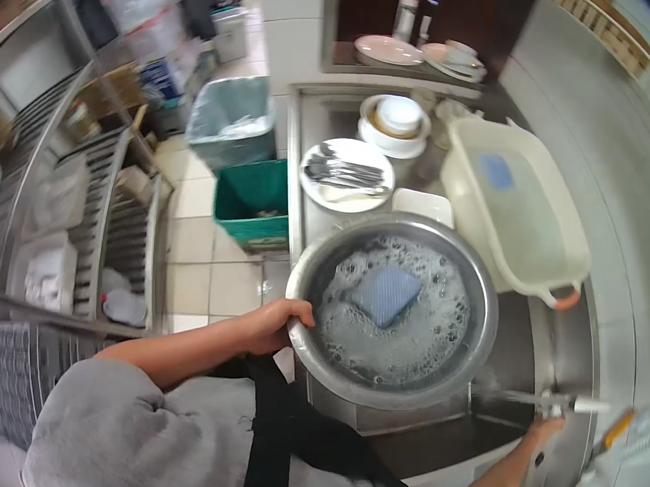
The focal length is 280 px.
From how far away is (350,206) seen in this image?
62.6 cm

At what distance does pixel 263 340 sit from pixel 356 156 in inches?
20.68

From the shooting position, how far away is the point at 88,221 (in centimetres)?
78.0

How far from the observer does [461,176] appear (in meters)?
0.52

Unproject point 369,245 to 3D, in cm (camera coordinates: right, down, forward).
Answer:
(7.6, 0.2, 46.2)

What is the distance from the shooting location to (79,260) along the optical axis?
73.0cm

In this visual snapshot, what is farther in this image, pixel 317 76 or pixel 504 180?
pixel 317 76

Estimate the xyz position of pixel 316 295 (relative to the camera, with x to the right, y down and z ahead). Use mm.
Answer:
(-13, 82, 428)

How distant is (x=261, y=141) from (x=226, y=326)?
87.1 cm

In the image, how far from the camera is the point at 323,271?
1.417 feet

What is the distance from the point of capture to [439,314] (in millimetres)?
393

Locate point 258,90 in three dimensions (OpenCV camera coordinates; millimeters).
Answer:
(-321, -772, 1192)

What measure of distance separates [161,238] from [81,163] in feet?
2.48

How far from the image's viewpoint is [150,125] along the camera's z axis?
1.42 meters

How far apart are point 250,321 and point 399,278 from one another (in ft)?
0.79

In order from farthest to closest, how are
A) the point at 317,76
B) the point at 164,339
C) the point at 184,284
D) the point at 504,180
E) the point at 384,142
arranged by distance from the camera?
the point at 184,284 → the point at 317,76 → the point at 384,142 → the point at 504,180 → the point at 164,339

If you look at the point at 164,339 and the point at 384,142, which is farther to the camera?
the point at 384,142

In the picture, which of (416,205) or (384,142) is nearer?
(416,205)

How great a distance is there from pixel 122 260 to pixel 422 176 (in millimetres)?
1417

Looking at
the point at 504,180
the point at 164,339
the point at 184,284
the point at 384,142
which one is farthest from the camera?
the point at 184,284

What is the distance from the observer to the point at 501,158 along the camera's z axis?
55.7 cm

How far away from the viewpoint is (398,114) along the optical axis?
622 millimetres

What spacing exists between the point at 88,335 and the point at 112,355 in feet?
2.46
